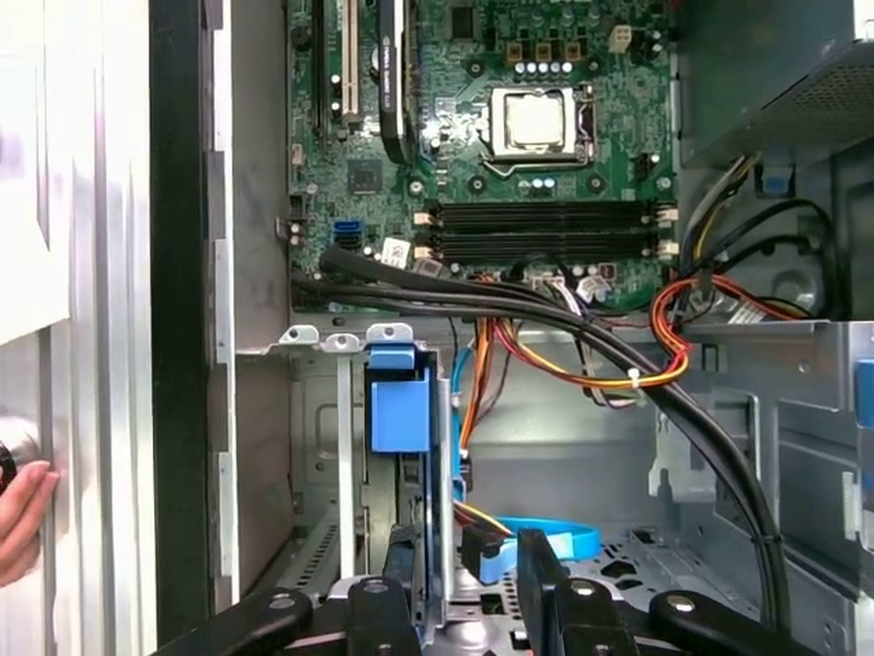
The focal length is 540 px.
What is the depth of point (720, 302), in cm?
32.8
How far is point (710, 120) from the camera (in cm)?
31.4
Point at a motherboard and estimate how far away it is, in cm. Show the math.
Position in the image: (474, 137)
Endpoints: (288, 154), (671, 154)
Apparent size = 671 - 288 = 383 px
Actual size ≈ 24.4 cm
Depth = focal length · actual size / apparent size = 540 · 24.4 / 383 = 34.4 cm
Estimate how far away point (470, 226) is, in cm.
33.5
